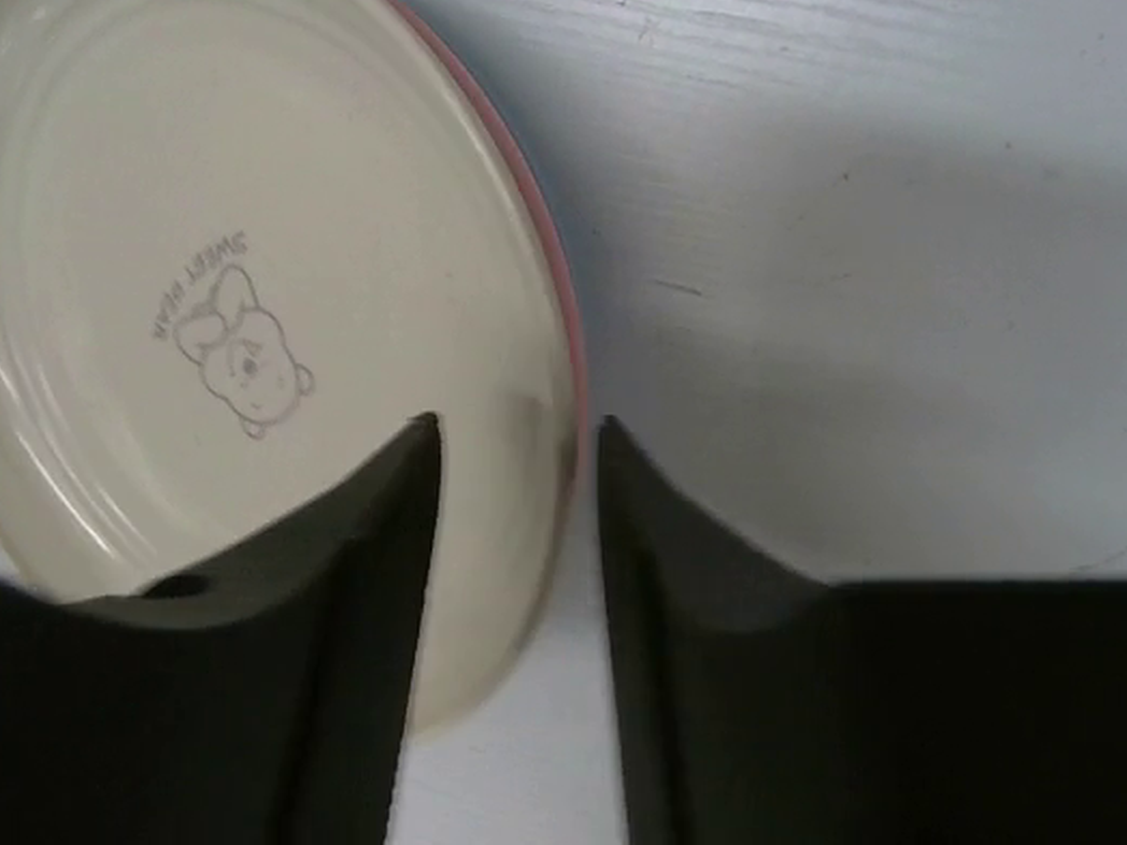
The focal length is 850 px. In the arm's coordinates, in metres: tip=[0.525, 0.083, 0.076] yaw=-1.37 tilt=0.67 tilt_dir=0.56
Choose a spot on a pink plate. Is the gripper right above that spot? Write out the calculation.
Pink plate: at (549, 254)
Going straight down, the gripper lands at: (558, 388)
Offset right in the image: about -0.003 m
Offset up in the image: about 0.027 m
Image right, in the arm's axes = (cos(yaw), sin(yaw)) = (cos(-1.37), sin(-1.37)) = (0.199, -0.980)
Image up, in the arm's axes = (-sin(yaw), cos(yaw)) = (0.980, 0.199)
Move = offset right * image right + offset up * image up = -0.003 * (0.199, -0.980) + 0.027 * (0.980, 0.199) = (0.026, 0.008) m
Target = tip + move = (0.525, 0.083) + (0.026, 0.008) = (0.551, 0.091) m
Distance to move = sqrt(0.026^2 + 0.008^2) = 0.027 m
Lined up (within 0.02 m)? 0.027 >= 0.02, so no
